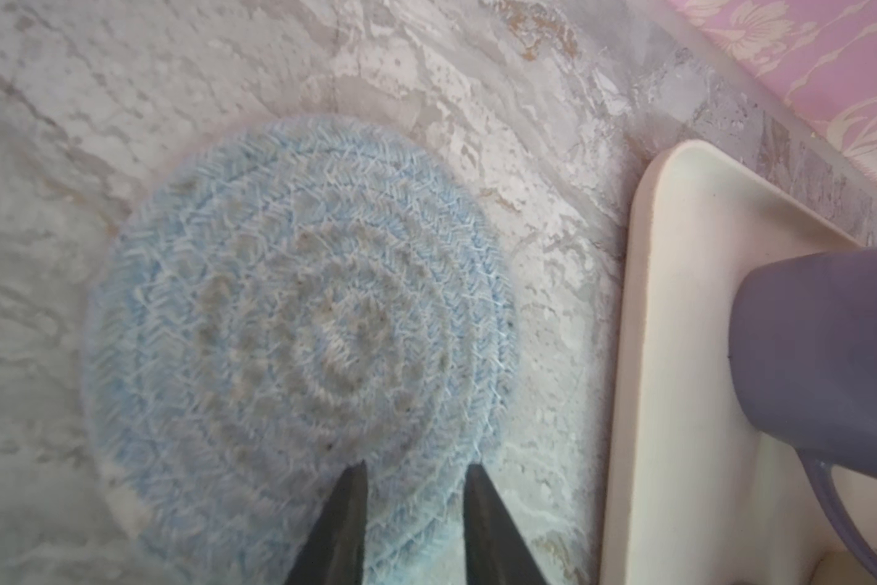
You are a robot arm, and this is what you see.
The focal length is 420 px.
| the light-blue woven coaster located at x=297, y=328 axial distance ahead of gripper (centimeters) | 1.6 |
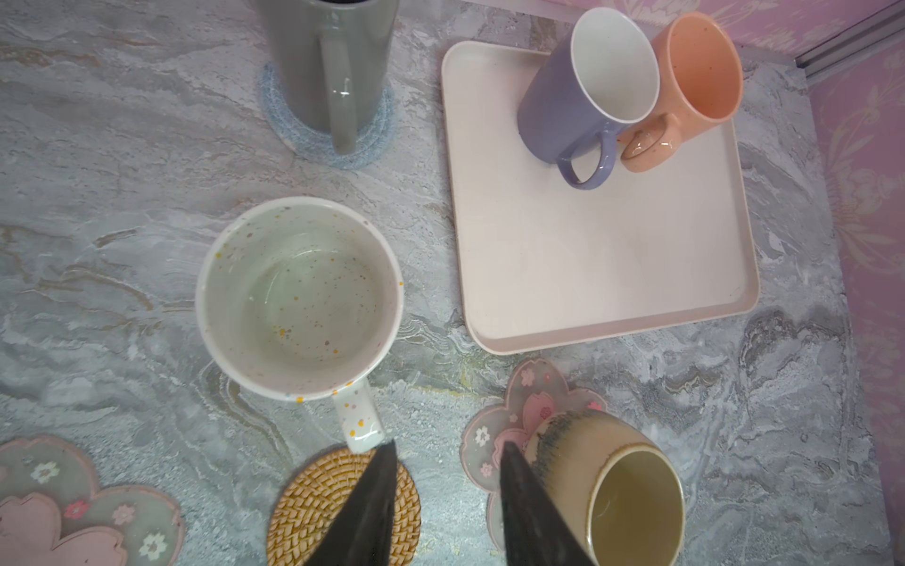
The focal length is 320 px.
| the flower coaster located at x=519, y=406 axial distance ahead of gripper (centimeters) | 14.5 |
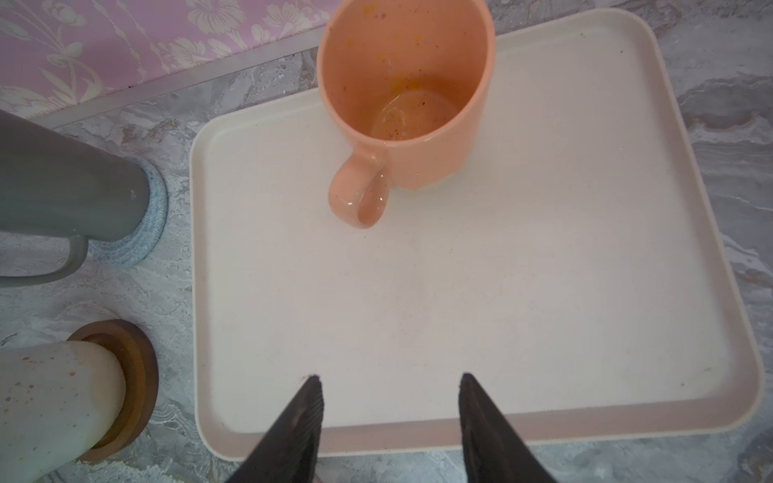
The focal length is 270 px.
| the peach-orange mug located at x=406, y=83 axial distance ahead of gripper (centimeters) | 17.3 |
